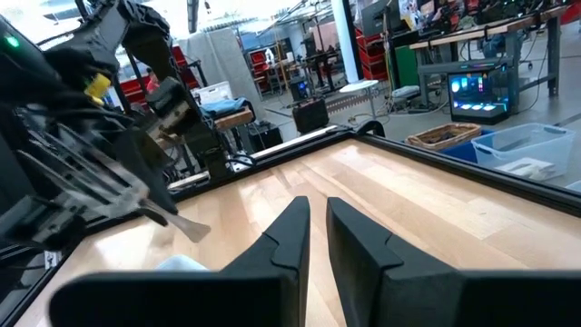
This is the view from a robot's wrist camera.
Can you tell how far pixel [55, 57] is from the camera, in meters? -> 0.276 meters
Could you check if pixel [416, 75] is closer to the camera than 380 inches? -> Yes
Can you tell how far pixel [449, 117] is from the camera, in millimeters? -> 3098 millimeters
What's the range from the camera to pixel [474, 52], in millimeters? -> 3320 millimeters
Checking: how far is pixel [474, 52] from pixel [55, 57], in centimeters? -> 399.7 centimeters
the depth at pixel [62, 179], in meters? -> 0.222 meters
